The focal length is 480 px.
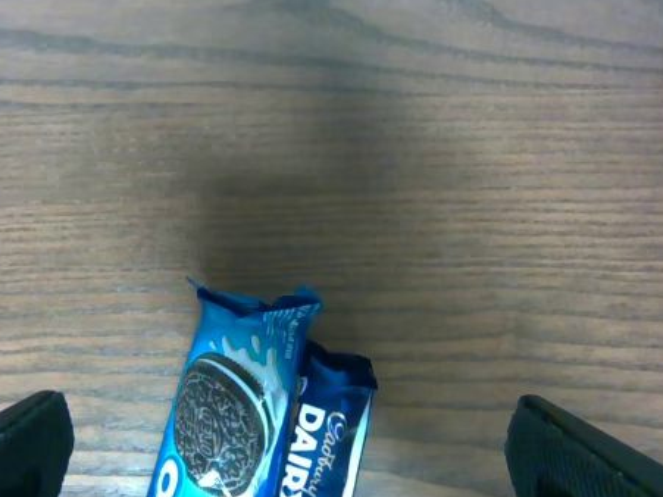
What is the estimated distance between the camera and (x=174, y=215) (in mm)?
220

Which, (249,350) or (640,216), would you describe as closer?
(249,350)

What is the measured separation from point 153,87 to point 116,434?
16.5cm

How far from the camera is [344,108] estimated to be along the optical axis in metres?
0.24

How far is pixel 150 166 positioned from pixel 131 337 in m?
0.08

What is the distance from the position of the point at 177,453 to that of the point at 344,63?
196 mm

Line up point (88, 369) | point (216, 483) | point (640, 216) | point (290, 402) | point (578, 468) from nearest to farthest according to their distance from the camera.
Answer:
point (578, 468) < point (216, 483) < point (290, 402) < point (88, 369) < point (640, 216)

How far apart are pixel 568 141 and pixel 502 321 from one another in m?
0.10

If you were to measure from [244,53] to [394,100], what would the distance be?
8.0 cm

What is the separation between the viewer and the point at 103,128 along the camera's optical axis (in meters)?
0.23

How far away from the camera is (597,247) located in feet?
0.79

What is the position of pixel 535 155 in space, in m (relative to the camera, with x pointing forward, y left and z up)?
(0.247, -0.100, 0.046)

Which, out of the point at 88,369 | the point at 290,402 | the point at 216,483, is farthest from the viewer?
the point at 88,369

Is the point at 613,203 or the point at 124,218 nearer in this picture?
the point at 124,218

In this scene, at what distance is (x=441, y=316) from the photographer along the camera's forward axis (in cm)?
22.4

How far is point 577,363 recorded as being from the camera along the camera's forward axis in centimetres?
22.6

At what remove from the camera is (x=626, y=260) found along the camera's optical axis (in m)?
0.24

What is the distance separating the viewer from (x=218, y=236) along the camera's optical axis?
220 millimetres

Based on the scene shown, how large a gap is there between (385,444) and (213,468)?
0.08 m

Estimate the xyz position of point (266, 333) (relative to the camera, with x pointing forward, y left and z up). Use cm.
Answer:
(17.3, 2.4, -3.1)

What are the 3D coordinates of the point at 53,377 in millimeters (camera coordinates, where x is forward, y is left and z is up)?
(199, 123, -57)

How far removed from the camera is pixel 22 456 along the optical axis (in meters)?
0.07

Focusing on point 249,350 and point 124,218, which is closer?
point 249,350
